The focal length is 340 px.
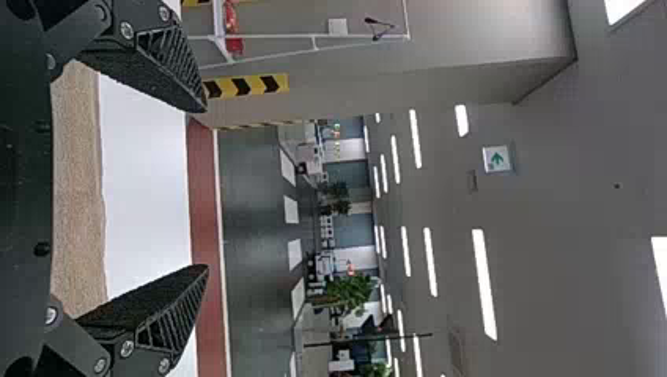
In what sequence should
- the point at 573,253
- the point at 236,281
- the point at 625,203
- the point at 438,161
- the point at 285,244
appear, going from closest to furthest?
1. the point at 625,203
2. the point at 573,253
3. the point at 236,281
4. the point at 438,161
5. the point at 285,244

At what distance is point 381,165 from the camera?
9895 millimetres

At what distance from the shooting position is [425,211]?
6680mm

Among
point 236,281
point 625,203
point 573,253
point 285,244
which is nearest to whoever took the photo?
point 625,203

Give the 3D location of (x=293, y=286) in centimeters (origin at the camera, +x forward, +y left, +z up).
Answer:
(692.1, 91.8, -202.4)

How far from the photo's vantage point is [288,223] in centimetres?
710.6

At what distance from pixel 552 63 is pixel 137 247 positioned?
8.834 ft

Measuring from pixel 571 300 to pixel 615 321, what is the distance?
0.40 metres

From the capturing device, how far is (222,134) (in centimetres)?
356.6

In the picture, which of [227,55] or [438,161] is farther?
[438,161]

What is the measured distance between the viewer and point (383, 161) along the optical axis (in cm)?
984.3

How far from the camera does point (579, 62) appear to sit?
2206mm

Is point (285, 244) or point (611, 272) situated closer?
point (611, 272)

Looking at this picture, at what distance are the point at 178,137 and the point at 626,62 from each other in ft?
7.67

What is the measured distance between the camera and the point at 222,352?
301.4cm

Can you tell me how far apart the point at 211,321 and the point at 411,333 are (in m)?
7.64

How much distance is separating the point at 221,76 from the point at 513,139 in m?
2.57

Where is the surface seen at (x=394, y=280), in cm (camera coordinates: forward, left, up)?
(1013.2, -164.4, -277.6)

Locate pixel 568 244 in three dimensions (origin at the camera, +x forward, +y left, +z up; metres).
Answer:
(2.487, -1.689, -0.421)

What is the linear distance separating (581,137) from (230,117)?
8.339 ft

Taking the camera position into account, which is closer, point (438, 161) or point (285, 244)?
point (438, 161)

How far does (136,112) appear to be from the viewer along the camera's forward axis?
1.510ft

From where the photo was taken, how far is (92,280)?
324 millimetres
